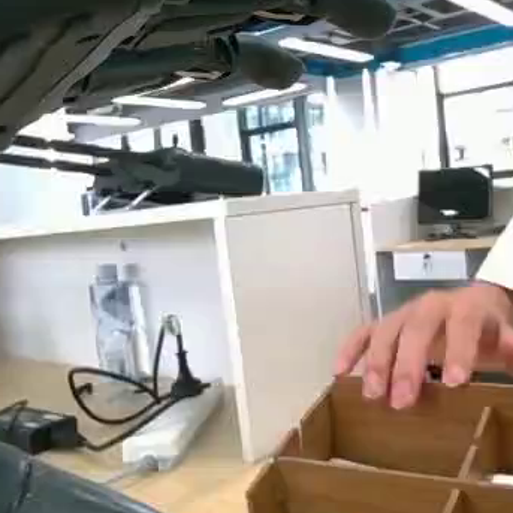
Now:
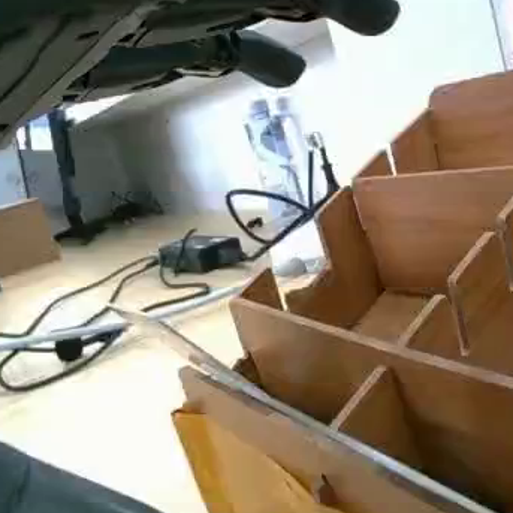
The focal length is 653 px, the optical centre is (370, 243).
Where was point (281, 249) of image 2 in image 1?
[134, 442]
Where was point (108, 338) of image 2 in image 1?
out of view
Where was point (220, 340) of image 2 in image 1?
out of view
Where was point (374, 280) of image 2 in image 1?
out of view
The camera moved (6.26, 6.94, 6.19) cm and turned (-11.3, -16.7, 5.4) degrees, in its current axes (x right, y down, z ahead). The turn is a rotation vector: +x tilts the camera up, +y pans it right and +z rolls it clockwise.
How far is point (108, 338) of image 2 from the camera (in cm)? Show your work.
In image 1: out of view, so can't triangulate
Depth ≈ 55.0 cm
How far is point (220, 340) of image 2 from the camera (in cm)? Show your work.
In image 1: out of view, so can't triangulate
Depth ≈ 49.3 cm
